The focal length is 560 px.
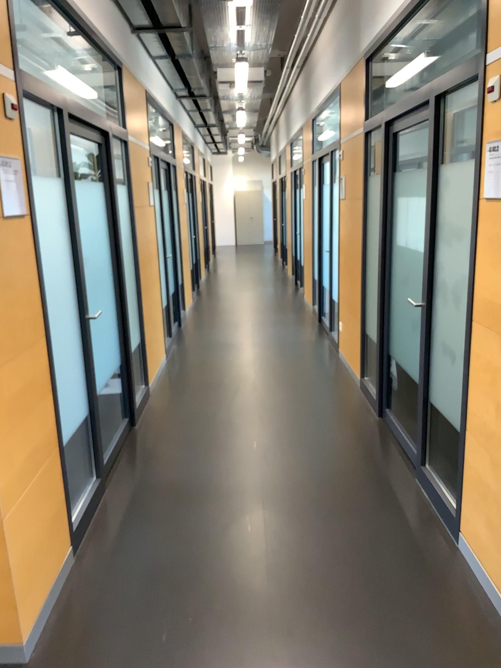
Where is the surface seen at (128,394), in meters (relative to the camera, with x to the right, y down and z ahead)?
(-0.94, 0.52, 4.32)

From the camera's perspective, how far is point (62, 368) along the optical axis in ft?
8.50

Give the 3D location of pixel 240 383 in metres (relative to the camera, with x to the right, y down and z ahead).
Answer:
(-0.08, 0.50, 4.92)

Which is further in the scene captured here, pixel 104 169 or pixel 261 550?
pixel 104 169

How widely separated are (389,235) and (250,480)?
1867mm

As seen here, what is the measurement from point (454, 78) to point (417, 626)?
2.22 meters

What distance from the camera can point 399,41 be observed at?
3.38 meters

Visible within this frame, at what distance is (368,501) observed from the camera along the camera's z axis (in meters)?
3.01

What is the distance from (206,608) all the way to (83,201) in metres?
2.68

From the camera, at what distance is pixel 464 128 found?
2.33 metres

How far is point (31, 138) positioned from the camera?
243cm

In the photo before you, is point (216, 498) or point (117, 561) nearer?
point (117, 561)

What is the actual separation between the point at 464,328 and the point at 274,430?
6.15 ft

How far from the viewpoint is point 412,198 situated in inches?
126

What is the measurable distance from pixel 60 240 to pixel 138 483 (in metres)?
1.47

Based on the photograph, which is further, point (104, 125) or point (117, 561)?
point (104, 125)

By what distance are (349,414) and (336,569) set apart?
1.82 m

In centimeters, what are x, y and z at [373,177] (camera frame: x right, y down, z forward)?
(87, -105, 395)

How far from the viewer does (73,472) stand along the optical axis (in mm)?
2627

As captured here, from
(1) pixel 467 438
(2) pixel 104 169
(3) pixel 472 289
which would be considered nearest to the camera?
(3) pixel 472 289

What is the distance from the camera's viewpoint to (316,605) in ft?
7.38

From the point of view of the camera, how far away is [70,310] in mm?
2764

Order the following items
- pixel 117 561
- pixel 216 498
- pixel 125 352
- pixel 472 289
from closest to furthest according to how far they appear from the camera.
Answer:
pixel 472 289, pixel 117 561, pixel 216 498, pixel 125 352
